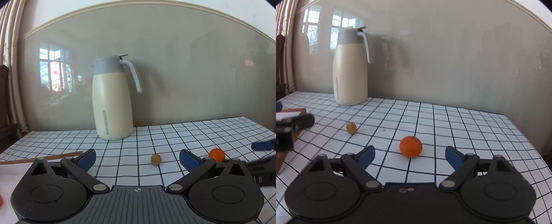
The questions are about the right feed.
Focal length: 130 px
The small brown fruit at pixel (351, 127) appears at a camera distance of 278 millimetres.
Between the point at (500, 58) and the point at (498, 140), the one lying at greater depth is the point at (500, 58).
Of the pair the orange at pixel (411, 146) and the point at (333, 42), the one farther out is the point at (333, 42).
Given the point at (308, 131) and the point at (341, 71), the farther one from the lens is the point at (341, 71).
The z-distance from the camera to the point at (433, 169) is 218 millimetres.
The point at (420, 174) sits 207 millimetres from the camera.
